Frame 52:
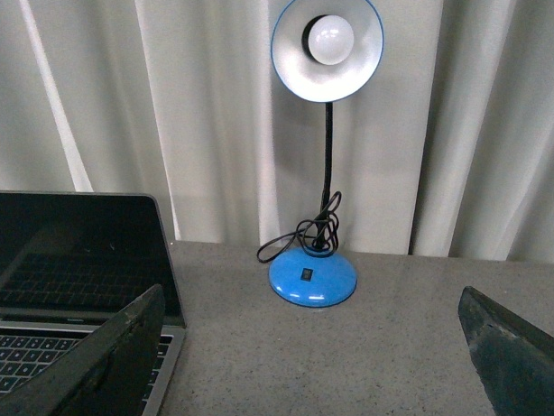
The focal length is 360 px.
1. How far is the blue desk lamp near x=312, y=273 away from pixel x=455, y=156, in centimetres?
27.6 cm
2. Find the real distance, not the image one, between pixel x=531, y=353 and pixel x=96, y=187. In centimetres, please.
66.2 cm
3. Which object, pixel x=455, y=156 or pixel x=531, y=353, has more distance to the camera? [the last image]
pixel x=455, y=156
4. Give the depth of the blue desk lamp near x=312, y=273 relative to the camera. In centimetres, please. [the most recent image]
54.0 cm
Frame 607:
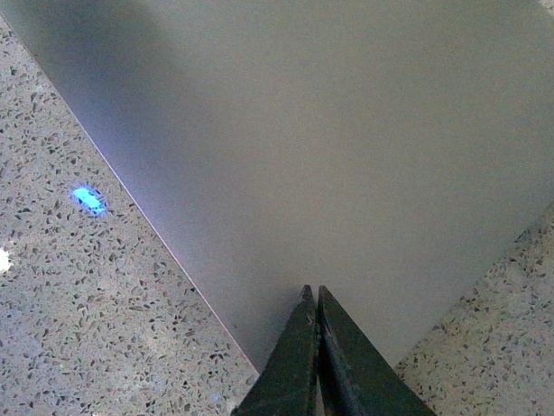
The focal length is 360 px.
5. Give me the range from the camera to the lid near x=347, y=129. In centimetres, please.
13.0 cm
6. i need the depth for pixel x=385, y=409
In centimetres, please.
5.9 cm
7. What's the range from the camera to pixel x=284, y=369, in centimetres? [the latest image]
6.7 cm
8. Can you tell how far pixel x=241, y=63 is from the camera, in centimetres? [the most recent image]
13.1 cm
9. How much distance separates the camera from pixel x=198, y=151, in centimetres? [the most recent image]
12.3 cm
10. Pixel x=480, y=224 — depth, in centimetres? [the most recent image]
14.4 cm
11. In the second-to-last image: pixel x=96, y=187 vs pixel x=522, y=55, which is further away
pixel x=96, y=187
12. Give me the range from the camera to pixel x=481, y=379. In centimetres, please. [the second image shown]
15.0 cm
